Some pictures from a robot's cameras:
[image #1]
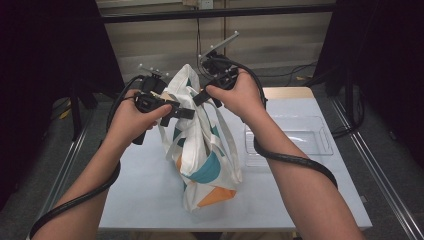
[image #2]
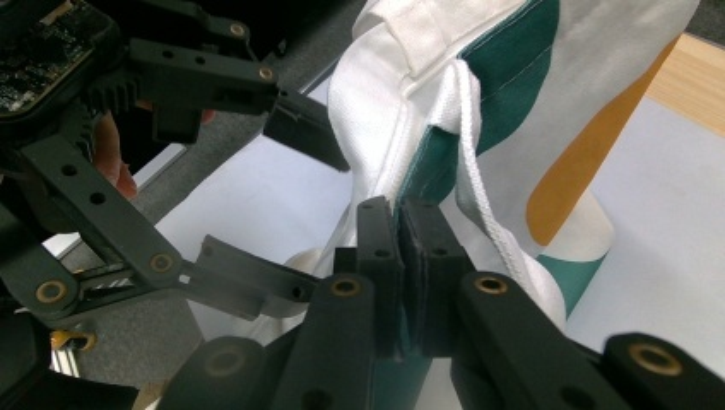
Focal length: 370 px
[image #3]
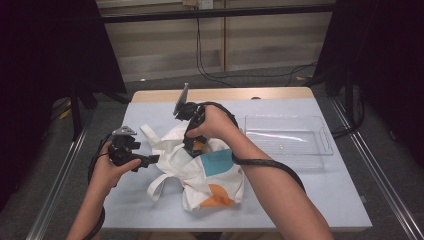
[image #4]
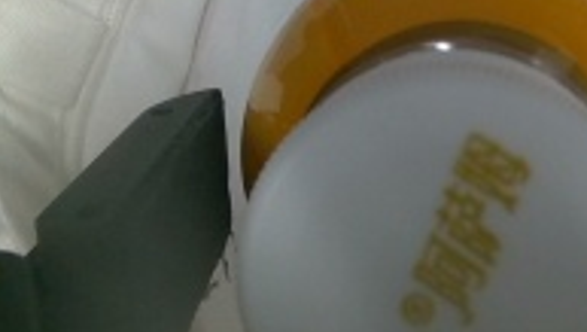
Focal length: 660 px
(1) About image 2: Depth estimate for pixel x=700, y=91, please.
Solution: Approximately 35.2 cm.
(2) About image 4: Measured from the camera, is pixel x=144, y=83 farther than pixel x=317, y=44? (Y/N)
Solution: Y.
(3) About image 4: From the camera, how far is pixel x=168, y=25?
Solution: Approximately 18.0 cm.
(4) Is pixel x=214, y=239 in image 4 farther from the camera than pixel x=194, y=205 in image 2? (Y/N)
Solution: N.
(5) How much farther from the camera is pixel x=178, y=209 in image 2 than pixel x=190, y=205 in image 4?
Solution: 40.7 cm.
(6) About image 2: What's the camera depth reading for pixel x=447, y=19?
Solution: Approximately 10.3 cm.
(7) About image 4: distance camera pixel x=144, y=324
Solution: Approximately 7.6 cm.
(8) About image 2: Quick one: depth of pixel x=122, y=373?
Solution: Approximately 122.6 cm.
